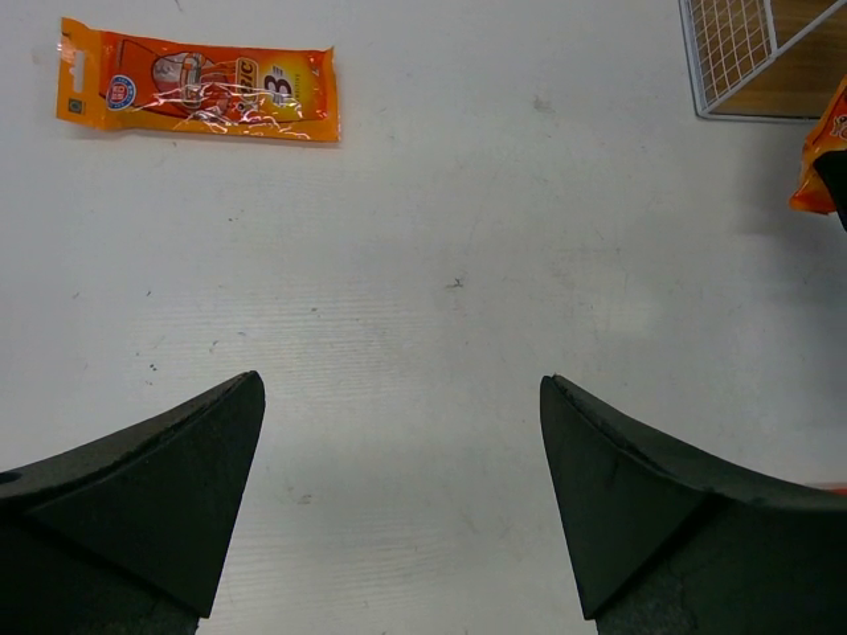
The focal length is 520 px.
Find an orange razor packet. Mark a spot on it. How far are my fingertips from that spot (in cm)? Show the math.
Where the fingertips would meet: at (403, 383), depth ≈ 14.9 cm
Orange razor packet: at (122, 80), depth ≈ 35.2 cm
Ahead = object depth - fingertip depth = 35.2 - 14.9 = 20.3 cm
Right of the fingertips ≈ -19.9 cm
Down from the fingertips ≈ -18.4 cm
Straight-line distance = √(ahead² + right² + down²) = √(20.3² + (-19.9)² + (-18.4)²) = 33.9 cm
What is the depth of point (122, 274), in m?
0.354
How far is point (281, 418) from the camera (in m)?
0.357
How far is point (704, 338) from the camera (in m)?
0.419
